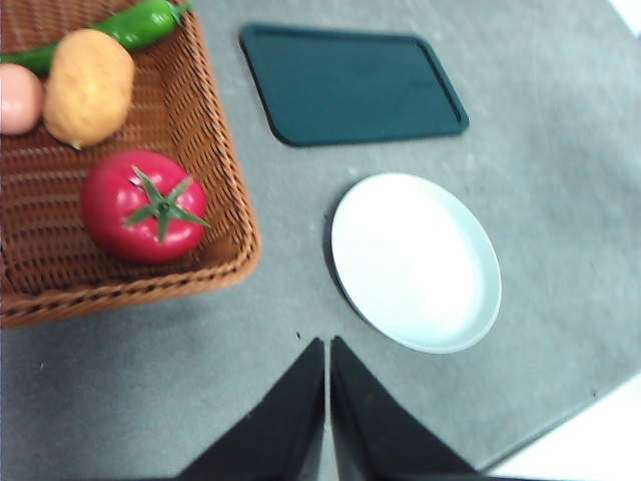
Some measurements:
[request] Which has the lower depth value, pixel column 546, row 161 or pixel column 513, row 346?
[reply] pixel column 513, row 346
[request] Is distance camera to pixel column 45, row 28 smaller than 60 centimetres?
[reply] yes
[request] For this image, determine the depth of the pale pink fruit at column 19, row 98. Measure in centimetres. A rough figure will do. Digits only.
[reply] 33
[request] Distance from camera: which is greater, pixel column 617, row 166 or pixel column 444, row 384?
[reply] pixel column 617, row 166
[request] is pixel column 592, row 447 further away than 80 centimetres from cam
[reply] no
